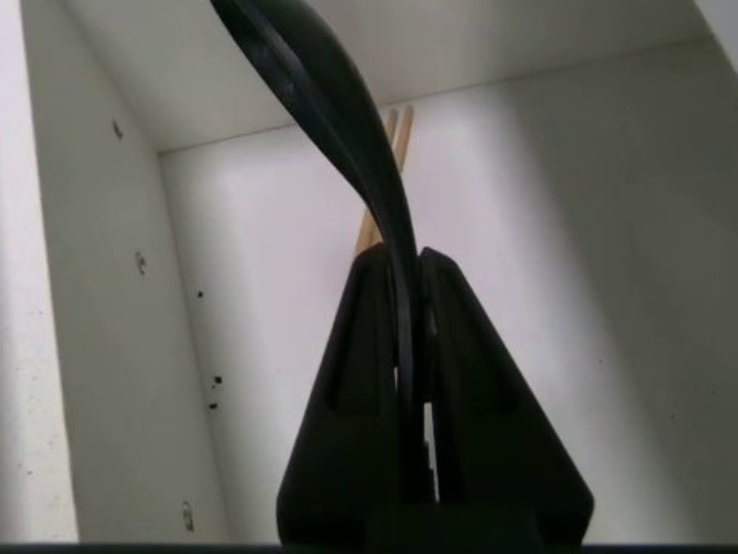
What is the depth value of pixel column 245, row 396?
24.6 centimetres

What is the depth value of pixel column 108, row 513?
12.3 centimetres

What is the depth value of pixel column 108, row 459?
13.1 centimetres

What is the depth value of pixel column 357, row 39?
23.9 centimetres

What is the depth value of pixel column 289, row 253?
26.4 centimetres

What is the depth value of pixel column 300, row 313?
25.5 centimetres

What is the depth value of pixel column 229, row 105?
25.7 centimetres

